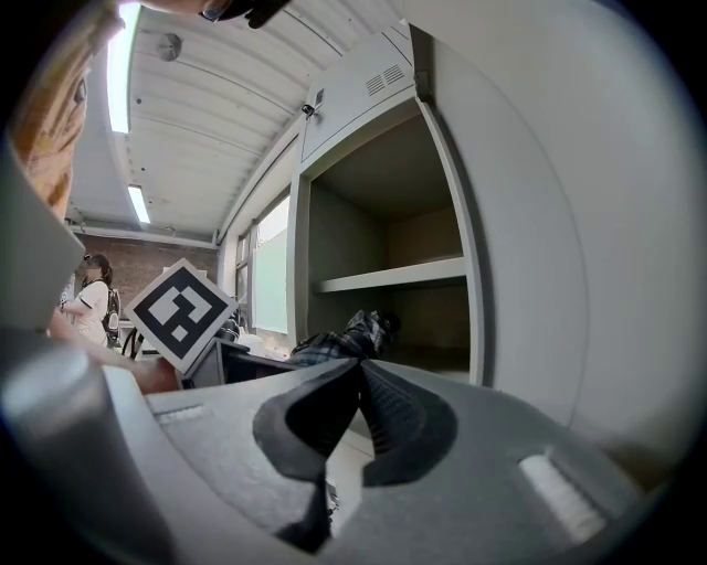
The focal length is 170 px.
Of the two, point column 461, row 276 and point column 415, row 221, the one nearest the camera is point column 461, row 276.
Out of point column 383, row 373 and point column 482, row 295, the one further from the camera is point column 482, row 295.
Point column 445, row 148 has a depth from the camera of 122 millimeters.
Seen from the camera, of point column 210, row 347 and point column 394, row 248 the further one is point column 394, row 248.
